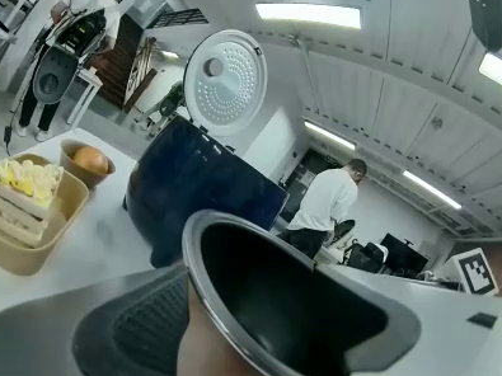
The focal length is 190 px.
Before the grasp: does the white shirt fit within a 68 cm grip aperture? Yes
What would the white shirt measure tip to tip? Roughly is fine. Approx. 50 cm
